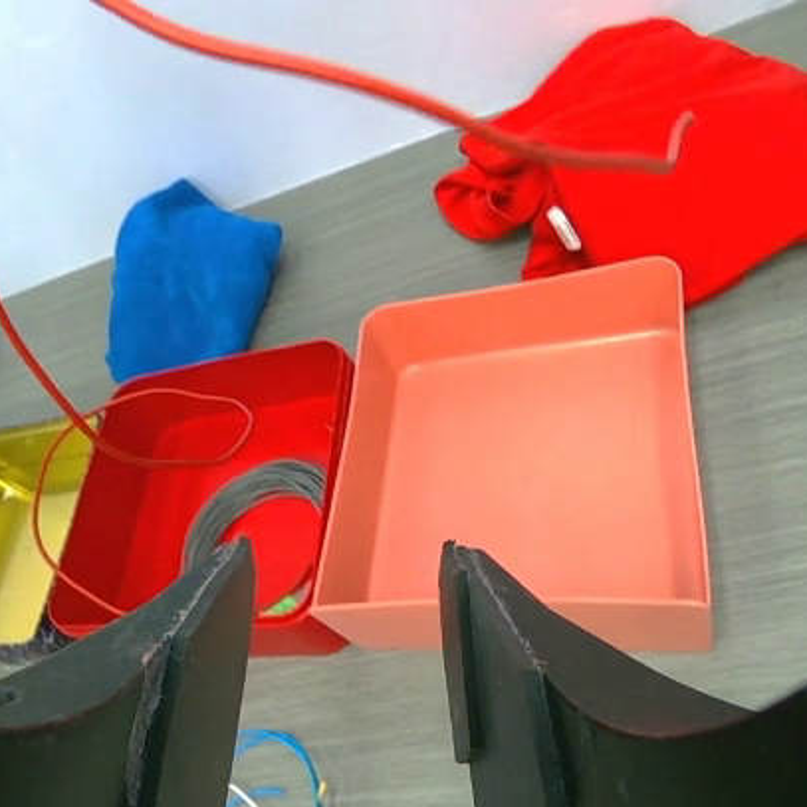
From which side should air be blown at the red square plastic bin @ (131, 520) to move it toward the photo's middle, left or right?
left
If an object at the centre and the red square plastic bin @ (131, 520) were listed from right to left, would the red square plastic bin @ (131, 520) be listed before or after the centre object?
after
